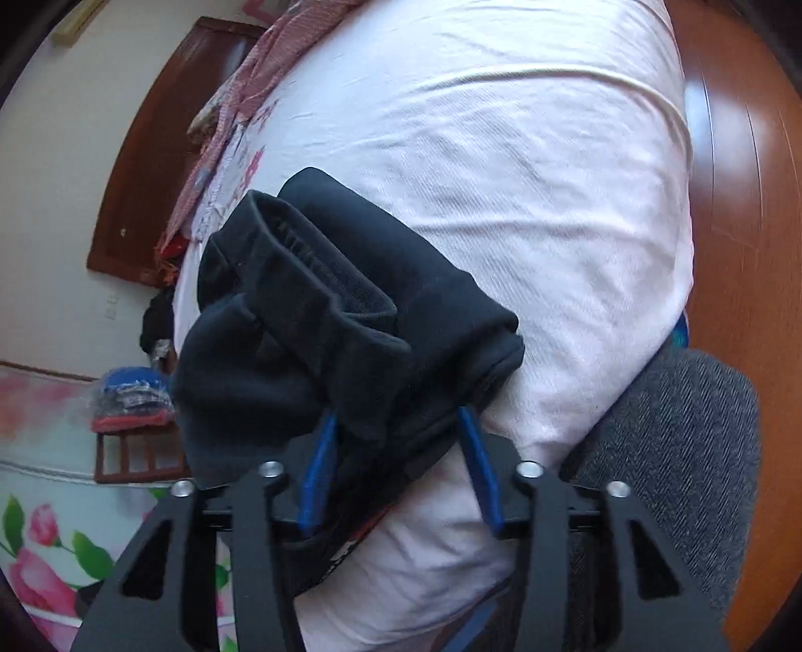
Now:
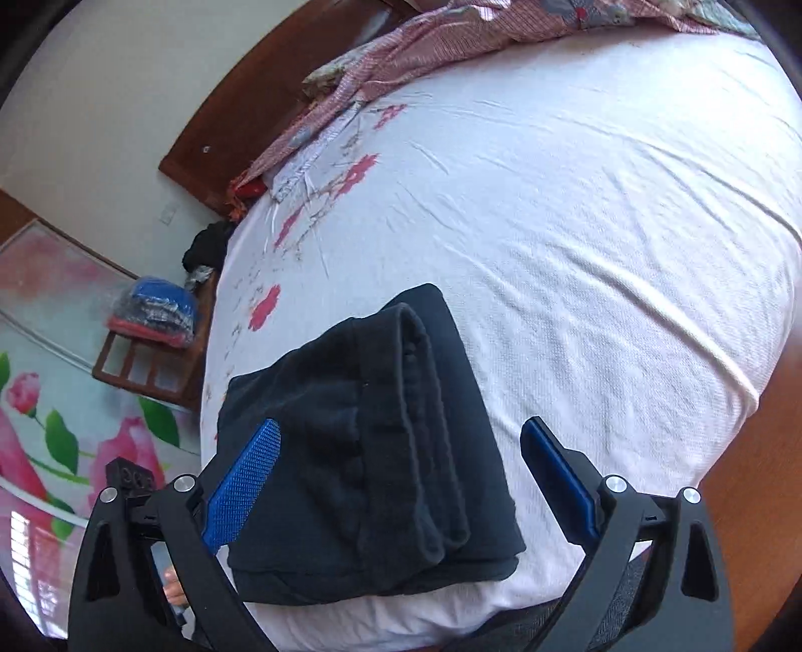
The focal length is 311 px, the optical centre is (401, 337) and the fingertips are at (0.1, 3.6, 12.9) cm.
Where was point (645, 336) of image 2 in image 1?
[515, 90]
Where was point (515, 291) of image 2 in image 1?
[389, 135]
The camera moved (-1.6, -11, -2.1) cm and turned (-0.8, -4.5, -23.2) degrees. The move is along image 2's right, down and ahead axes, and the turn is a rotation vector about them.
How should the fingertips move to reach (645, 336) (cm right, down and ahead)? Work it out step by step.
Same point in image 1: (515, 90)
Lens distortion: too large to triangulate
Estimated depth ≈ 14.6 cm
Right of the camera ≈ 14.9 cm
Down from the camera ≈ -0.1 cm
Offset = (right, down, depth) - fingertips = (14.9, -0.1, 14.6) - (0.1, 3.6, 12.9) = (14.8, -3.7, 1.7) cm
If I closed now, would that point be between the fingertips? no
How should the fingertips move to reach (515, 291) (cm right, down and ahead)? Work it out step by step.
Same point in image 1: (389, 135)
Lens distortion: too large to triangulate
Estimated depth ≈ 21.9 cm
Right of the camera ≈ 8.4 cm
Down from the camera ≈ -3.4 cm
Offset = (right, down, depth) - fingertips = (8.4, -3.4, 21.9) - (0.1, 3.6, 12.9) = (8.3, -7.0, 9.0) cm
If I closed now, would that point be between the fingertips? no
